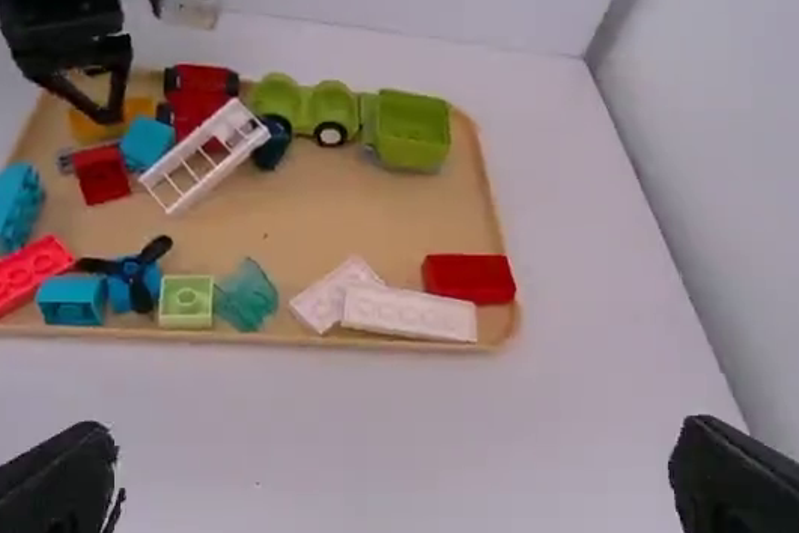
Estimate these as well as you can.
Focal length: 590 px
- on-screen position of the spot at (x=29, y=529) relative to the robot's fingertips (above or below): below
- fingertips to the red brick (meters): 0.35
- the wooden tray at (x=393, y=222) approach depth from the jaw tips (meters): 0.37
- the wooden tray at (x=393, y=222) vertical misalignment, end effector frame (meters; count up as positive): -0.13
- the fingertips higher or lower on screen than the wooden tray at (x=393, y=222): lower
